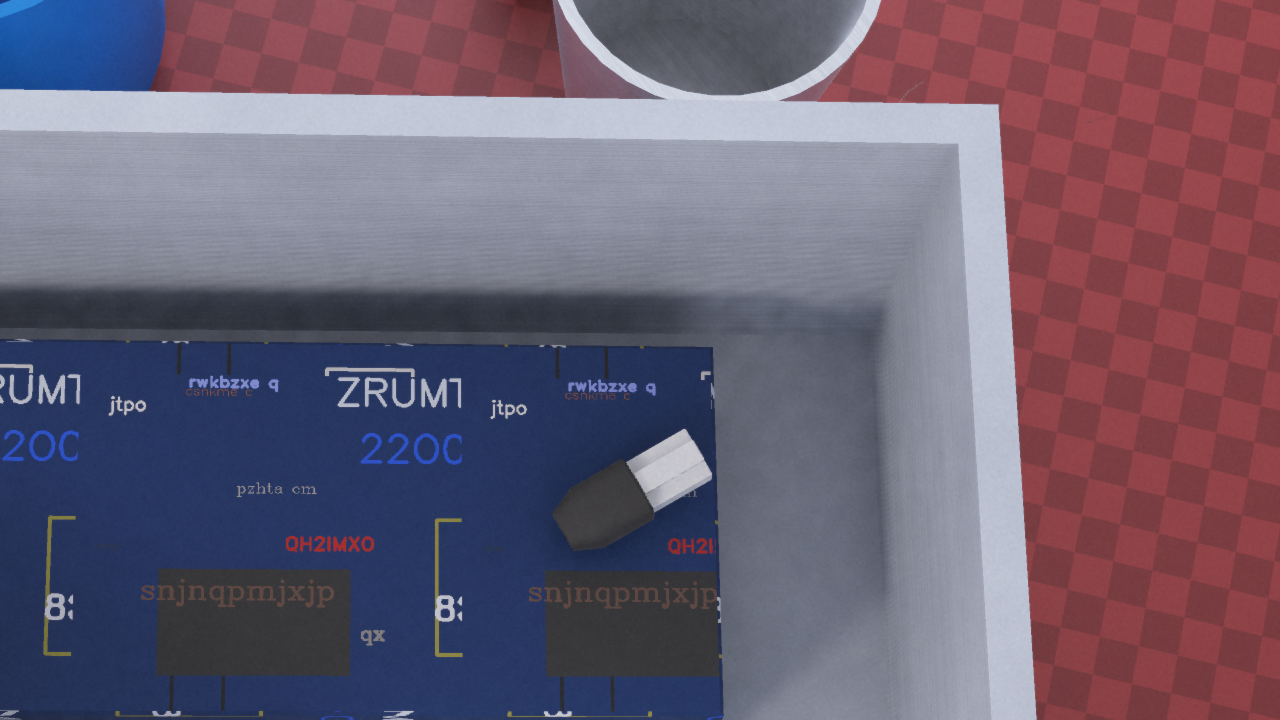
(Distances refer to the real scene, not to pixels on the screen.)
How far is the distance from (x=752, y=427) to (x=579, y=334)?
46 mm

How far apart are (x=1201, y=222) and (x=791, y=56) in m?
0.109

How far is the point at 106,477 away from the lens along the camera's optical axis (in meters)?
0.763

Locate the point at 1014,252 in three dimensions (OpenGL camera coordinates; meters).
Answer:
(0.090, 0.026, -0.847)

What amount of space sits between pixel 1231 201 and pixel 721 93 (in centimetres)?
12.7

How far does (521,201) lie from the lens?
748 millimetres

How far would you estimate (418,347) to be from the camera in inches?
30.69

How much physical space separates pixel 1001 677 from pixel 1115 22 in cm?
23.8

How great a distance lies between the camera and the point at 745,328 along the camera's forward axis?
82.7 cm

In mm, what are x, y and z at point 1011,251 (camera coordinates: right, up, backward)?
(89, 26, -847)

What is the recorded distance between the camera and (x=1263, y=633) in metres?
0.821

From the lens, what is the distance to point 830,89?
857mm

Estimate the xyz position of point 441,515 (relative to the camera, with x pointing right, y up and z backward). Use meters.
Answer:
(-0.043, -0.034, -0.767)

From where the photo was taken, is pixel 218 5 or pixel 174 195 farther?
pixel 218 5

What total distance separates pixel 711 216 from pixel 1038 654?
13.7cm

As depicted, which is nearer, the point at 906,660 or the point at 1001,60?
the point at 906,660

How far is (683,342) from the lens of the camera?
2.718 ft

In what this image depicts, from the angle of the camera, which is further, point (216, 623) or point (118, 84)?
point (118, 84)

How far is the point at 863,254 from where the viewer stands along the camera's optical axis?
0.782m

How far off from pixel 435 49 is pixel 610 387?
11.5 cm

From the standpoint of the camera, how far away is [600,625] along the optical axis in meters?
0.762
